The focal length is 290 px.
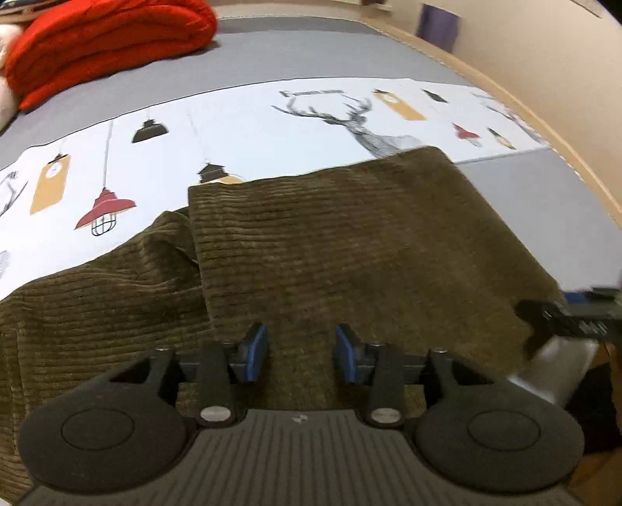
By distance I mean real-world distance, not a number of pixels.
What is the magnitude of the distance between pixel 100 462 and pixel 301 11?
5.108 ft

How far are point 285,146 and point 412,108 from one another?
0.325 metres

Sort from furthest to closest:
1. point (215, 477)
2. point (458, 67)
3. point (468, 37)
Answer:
point (468, 37)
point (458, 67)
point (215, 477)

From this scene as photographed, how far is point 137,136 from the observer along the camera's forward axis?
389 mm

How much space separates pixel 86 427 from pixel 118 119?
0.560 meters

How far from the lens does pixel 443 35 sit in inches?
38.68

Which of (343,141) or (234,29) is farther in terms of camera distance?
(234,29)

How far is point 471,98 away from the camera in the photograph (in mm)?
636

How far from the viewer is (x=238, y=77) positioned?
545 millimetres

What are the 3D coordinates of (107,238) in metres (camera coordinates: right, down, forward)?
(-0.210, -0.026, 0.276)

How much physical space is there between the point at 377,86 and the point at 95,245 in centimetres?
62.2

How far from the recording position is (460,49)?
105.6 cm

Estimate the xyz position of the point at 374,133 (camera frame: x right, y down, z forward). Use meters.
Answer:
(0.124, -0.207, 0.432)

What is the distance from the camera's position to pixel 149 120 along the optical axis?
0.414 metres

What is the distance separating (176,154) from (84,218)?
0.505 feet

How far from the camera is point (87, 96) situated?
49.7 centimetres

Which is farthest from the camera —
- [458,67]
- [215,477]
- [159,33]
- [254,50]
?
[458,67]

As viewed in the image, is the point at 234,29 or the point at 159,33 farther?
the point at 234,29

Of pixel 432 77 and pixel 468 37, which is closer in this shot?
pixel 432 77

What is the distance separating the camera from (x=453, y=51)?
1.092 m

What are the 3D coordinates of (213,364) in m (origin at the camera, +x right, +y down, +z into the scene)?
(-0.027, 0.033, 0.089)

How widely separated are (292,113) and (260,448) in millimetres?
489

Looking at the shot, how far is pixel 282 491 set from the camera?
0.131 feet
